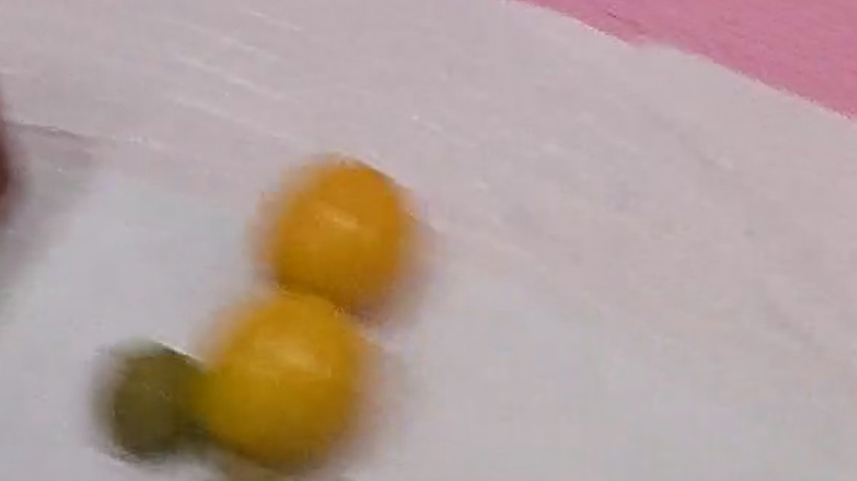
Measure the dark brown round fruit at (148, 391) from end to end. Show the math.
True size ≈ 2.5 cm
Opposite edges: (148, 345), (148, 458)
Size in the image = 458 - 345 = 113 px
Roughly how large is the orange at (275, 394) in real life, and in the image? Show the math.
True size ≈ 3.7 cm
Opposite edges: (246, 457), (322, 298)
Size in the image = sqrt((322 - 246)^2 + (457 - 298)^2) = 176 px
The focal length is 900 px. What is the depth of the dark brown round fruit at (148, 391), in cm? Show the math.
Depth = focal length * true size / size in the image = 900 * 2.5 / 113 = 19.9 cm
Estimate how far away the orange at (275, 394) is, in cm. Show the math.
Depth = focal length * true size / size in the image = 900 * 3.7 / 176 = 18.9 cm
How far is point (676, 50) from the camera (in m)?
0.292
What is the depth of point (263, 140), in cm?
26.9
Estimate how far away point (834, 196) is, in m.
0.245
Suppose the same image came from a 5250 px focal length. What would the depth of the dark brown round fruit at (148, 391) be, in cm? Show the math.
Depth = focal length * true size / size in the image = 5250 * 2.5 / 113 = 116.2 cm
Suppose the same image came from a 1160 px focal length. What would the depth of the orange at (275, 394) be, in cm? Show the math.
Depth = focal length * true size / size in the image = 1160 * 3.7 / 176 = 24.4 cm
